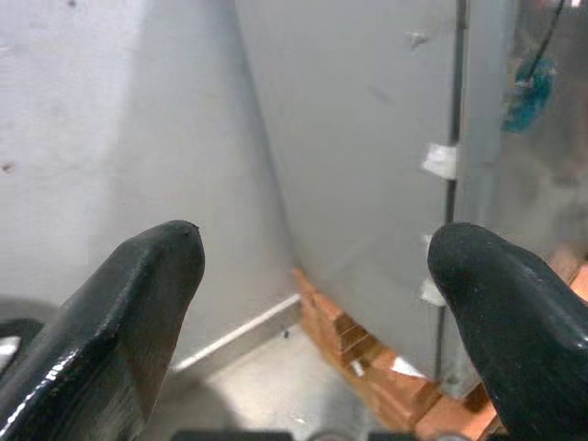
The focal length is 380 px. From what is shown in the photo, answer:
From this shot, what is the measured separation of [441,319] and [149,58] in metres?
0.621

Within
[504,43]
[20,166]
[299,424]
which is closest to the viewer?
[504,43]

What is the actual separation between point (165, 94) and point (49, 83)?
0.176 metres

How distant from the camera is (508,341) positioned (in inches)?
2.76

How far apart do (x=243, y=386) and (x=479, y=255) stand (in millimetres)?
957

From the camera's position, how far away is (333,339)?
2.805 feet

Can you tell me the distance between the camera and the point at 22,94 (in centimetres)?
56.2

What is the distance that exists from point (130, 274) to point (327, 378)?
0.931 metres

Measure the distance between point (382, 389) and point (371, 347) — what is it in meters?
0.081

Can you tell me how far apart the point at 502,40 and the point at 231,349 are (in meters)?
0.920

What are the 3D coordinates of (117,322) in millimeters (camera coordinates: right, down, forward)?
(-29, 17, 60)

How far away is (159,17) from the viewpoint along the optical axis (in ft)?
2.037

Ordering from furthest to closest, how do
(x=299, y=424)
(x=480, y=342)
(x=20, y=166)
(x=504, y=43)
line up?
(x=299, y=424), (x=20, y=166), (x=504, y=43), (x=480, y=342)

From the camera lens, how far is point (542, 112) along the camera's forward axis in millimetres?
397

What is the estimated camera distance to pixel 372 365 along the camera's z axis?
73.6 cm

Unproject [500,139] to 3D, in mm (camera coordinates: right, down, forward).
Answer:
(199, -78, 365)

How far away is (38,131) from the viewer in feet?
1.943

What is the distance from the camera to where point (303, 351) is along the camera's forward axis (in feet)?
3.228

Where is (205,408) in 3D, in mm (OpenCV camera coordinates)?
(-219, 455, 900)

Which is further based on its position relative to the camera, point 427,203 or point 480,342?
point 427,203

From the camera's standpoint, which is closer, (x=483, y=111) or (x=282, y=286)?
(x=483, y=111)

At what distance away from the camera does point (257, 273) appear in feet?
3.220

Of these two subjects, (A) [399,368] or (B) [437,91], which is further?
(A) [399,368]
